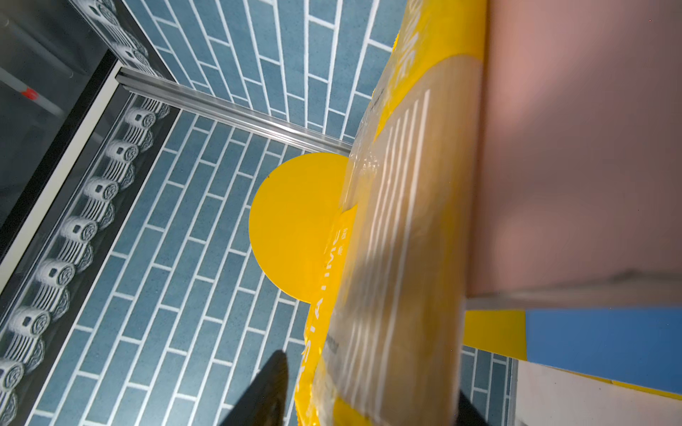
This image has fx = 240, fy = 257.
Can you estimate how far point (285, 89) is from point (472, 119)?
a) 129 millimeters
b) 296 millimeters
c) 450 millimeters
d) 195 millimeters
c)
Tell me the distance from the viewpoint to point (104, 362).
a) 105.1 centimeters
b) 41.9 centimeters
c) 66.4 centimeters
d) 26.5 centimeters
b)
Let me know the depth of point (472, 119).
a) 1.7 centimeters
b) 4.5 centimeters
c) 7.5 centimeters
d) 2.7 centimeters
c)
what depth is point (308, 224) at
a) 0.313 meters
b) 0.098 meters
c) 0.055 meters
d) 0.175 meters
a)
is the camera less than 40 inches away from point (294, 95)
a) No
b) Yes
b)
